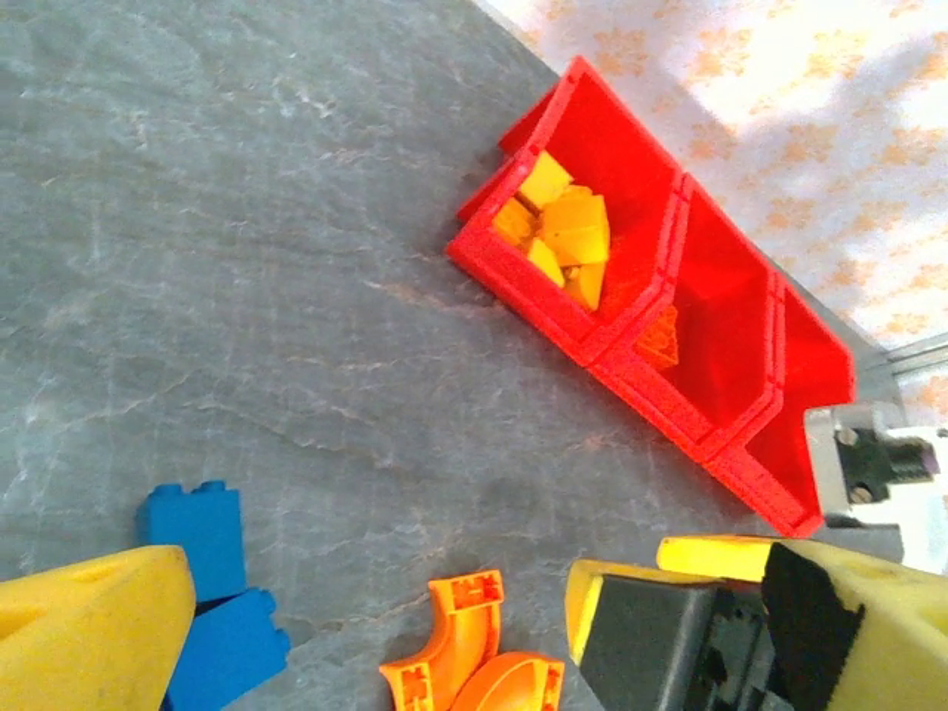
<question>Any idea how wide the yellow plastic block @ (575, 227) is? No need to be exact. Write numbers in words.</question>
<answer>four centimetres</answer>
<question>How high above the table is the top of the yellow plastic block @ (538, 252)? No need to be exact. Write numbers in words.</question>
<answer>four centimetres</answer>
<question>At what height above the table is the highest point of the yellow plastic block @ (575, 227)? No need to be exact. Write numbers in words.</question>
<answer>six centimetres</answer>
